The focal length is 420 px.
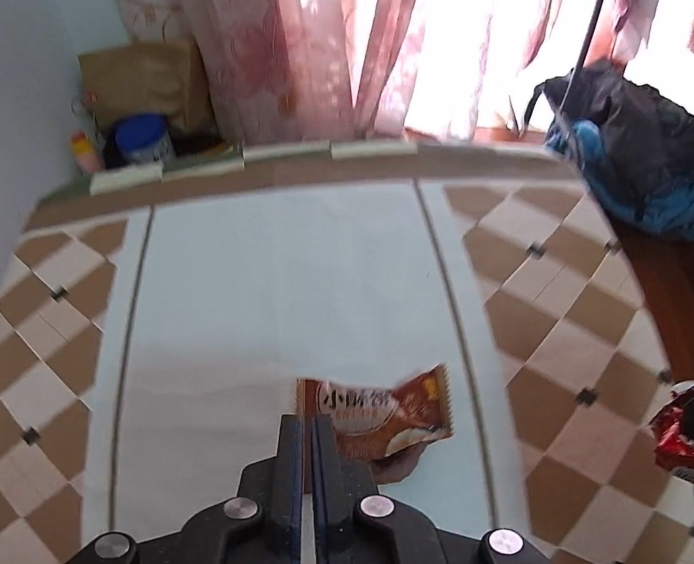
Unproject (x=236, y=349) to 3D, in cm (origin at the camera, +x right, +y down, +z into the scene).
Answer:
(-7.1, 4.3, 25.7)

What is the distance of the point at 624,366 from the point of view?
25.0cm

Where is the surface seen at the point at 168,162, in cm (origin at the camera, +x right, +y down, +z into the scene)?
(-17.0, -12.0, 36.6)

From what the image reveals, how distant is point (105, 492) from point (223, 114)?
3.027 ft

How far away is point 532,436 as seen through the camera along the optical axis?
225 mm

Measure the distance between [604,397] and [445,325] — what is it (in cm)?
12.8

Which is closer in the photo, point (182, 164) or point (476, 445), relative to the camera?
point (476, 445)

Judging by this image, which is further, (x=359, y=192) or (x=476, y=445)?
(x=359, y=192)

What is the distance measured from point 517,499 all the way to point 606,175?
35.79 inches

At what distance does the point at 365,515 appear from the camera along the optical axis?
0.070 m

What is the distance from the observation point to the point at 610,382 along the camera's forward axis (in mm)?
244

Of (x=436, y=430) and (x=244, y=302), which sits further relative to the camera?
(x=244, y=302)

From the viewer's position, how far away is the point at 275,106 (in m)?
0.843

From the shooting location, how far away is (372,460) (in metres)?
0.204

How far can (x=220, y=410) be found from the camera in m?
0.233

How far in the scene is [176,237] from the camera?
311mm

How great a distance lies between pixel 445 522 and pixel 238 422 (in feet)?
0.441
